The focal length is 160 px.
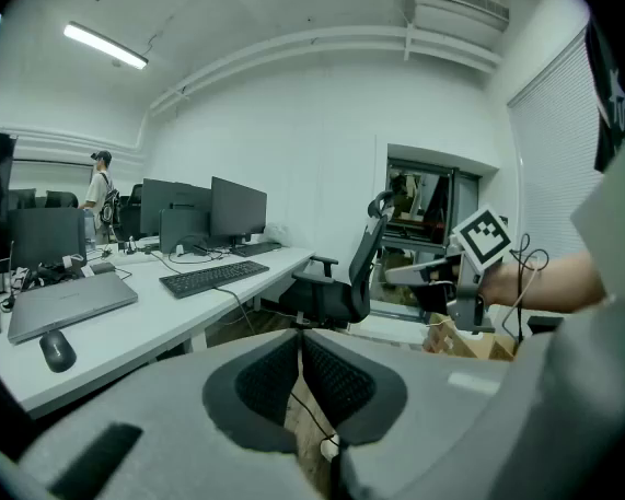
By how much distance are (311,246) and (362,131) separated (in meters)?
1.21

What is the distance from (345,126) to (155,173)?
3.34 m

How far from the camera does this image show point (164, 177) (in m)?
2.08

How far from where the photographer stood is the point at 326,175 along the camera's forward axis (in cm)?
148.0

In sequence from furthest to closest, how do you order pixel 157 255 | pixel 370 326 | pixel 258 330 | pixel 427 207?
1. pixel 427 207
2. pixel 370 326
3. pixel 258 330
4. pixel 157 255

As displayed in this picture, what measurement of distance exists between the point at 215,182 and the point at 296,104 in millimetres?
1433

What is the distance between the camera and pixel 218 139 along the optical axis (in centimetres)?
175.1

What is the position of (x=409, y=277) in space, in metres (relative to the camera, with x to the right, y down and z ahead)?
(0.126, 0.035, 0.199)

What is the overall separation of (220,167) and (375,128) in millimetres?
1821

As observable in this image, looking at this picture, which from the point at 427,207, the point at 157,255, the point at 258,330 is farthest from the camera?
the point at 427,207

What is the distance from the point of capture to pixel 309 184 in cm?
153.0

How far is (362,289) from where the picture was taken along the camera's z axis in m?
0.97

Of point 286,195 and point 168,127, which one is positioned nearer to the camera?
point 286,195

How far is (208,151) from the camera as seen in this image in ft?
5.92

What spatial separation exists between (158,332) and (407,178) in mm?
2380

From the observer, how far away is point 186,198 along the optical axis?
0.92 meters

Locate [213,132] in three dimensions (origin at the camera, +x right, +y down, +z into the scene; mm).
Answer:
(-1329, -1631, 1763)

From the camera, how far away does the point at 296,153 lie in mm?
1531

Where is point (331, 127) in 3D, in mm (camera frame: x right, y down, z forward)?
(201, -1212, 1418)

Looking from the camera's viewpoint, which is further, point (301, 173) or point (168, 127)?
point (168, 127)

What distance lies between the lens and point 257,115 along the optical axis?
159.7cm

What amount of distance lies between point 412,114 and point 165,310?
2.18 metres
